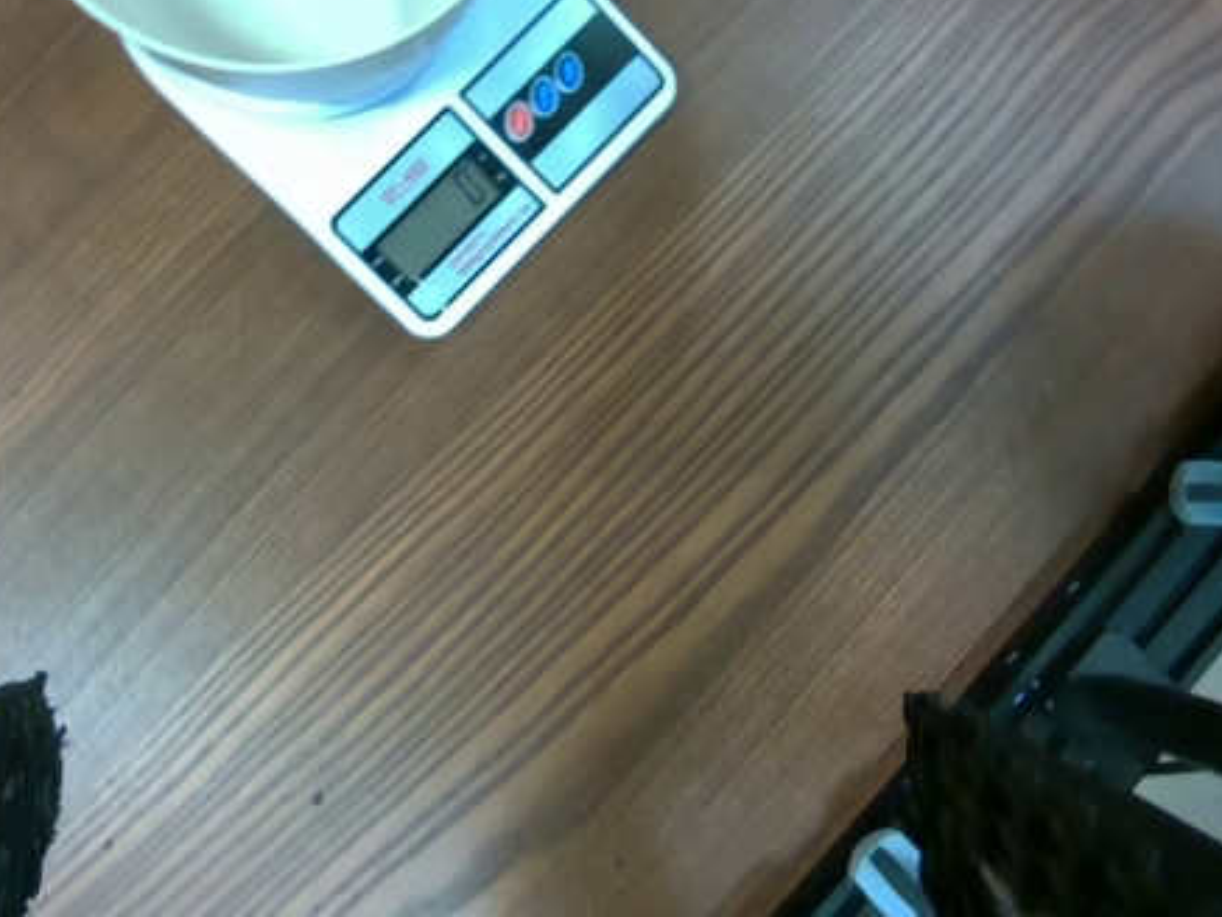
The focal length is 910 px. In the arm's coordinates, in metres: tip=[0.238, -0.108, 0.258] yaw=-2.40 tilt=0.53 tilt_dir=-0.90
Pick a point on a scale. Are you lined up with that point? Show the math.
Scale: pixel (432, 180)
Going straight down, the gripper lands at: (471, 547)
Offset right in the picture ≈ -0.018 m
Offset up in the picture ≈ 0.144 m
Picture right, in the arm's axes = (cos(yaw), sin(yaw)) = (cos(-2.40), sin(-2.40)) = (-0.737, -0.675)
Picture up, in the arm's axes = (-sin(yaw), cos(yaw)) = (0.675, -0.737)
Move = offset right * picture right + offset up * picture up = -0.018 * (-0.737, -0.675) + 0.144 * (0.675, -0.737) = (0.110, -0.094) m
New position = tip + move = (0.238, -0.108) + (0.110, -0.094) = (0.348, -0.202) m
Distance to move = sqrt(0.110^2 + (-0.094)^2) = 0.145 m
Lined up (within 0.02 m)? 0.145 >= 0.02, so no
